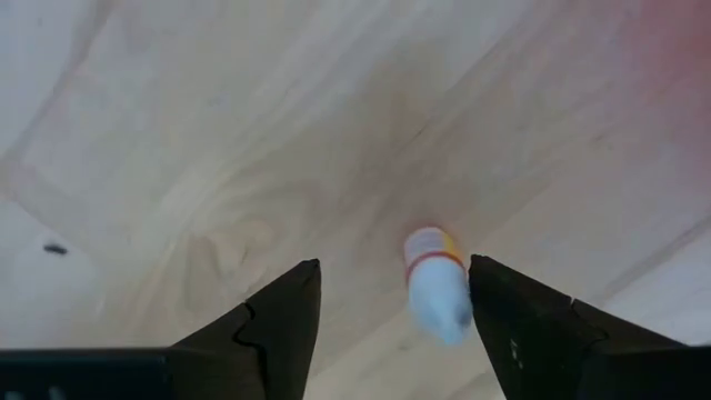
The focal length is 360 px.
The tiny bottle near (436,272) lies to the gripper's right.
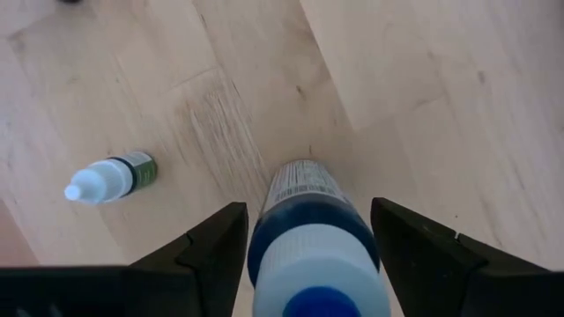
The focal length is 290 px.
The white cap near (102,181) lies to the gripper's left.
